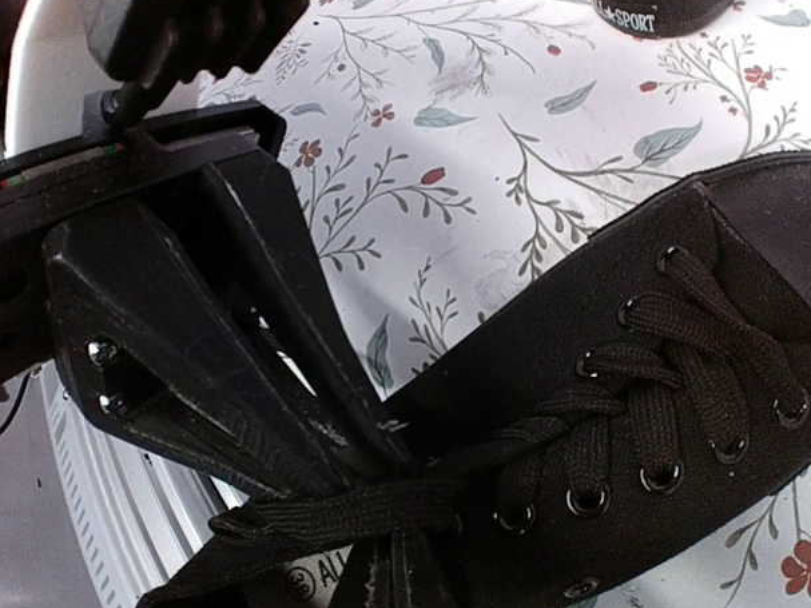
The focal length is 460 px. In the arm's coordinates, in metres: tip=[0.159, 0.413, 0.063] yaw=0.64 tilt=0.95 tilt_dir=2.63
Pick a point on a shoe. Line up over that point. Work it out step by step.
Shoe: pixel (648, 10)
Going straight down, the gripper lands at: (391, 534)
Gap right in the picture ≈ 0.107 m
Gap up in the picture ≈ 0.174 m
Picture right, in the arm's axes = (cos(yaw), sin(yaw)) = (cos(0.64), sin(0.64)) = (0.802, 0.597)
Picture up, in the arm's axes = (-sin(yaw), cos(yaw)) = (-0.597, 0.802)
Move = gap right × picture right + gap up × picture up = 0.107 × (0.802, 0.597) + 0.174 × (-0.597, 0.802) = (-0.018, 0.203) m
New position = tip + move = (0.159, 0.413) + (-0.018, 0.203) = (0.141, 0.616) m
Distance to move = √((-0.018)² + 0.203²) = 0.204 m
Lined up to begin with (within 0.02 m)? 0.204 ≥ 0.02, so no
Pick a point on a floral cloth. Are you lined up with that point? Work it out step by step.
Floral cloth: pixel (477, 123)
Going straight down, the gripper lands at: (391, 534)
Gap right in the picture ≈ 0.018 m
Gap up in the picture ≈ 0.155 m
Picture right, in the arm's axes = (cos(yaw), sin(yaw)) = (cos(0.64), sin(0.64)) = (0.802, 0.597)
Picture up, in the arm's axes = (-sin(yaw), cos(yaw)) = (-0.597, 0.802)
Move = gap right × picture right + gap up × picture up = 0.018 × (0.802, 0.597) + 0.155 × (-0.597, 0.802) = (-0.078, 0.135) m
New position = tip + move = (0.159, 0.413) + (-0.078, 0.135) = (0.081, 0.548) m
Distance to move = √((-0.078)² + 0.135²) = 0.156 m
Lined up (within 0.02 m)? 0.156 ≥ 0.02, so no
